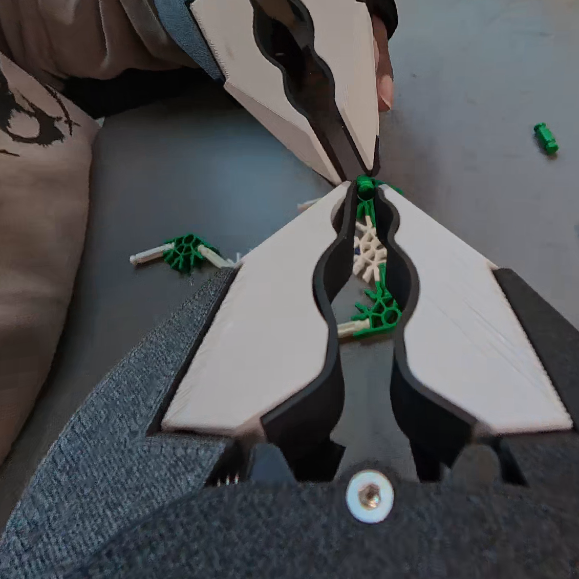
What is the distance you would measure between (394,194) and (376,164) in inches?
1.46

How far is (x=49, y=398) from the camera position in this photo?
0.271 meters

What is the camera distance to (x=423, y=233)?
10.3cm

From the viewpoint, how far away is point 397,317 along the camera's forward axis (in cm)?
18.7

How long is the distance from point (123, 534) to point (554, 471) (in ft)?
0.183

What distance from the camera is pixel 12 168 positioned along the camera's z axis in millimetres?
285

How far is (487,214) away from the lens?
0.181 metres

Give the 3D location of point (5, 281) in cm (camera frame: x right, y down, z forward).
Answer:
(-14.8, -0.9, 26.3)

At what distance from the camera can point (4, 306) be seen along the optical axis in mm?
258

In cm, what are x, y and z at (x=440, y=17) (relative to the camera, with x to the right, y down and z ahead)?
(10.3, -18.5, 24.2)

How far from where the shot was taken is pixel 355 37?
0.144m

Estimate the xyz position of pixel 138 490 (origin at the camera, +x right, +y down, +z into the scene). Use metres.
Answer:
(-0.019, 0.026, 0.066)

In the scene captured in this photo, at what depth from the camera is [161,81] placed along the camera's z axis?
1.129 ft

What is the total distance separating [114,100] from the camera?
36.6cm
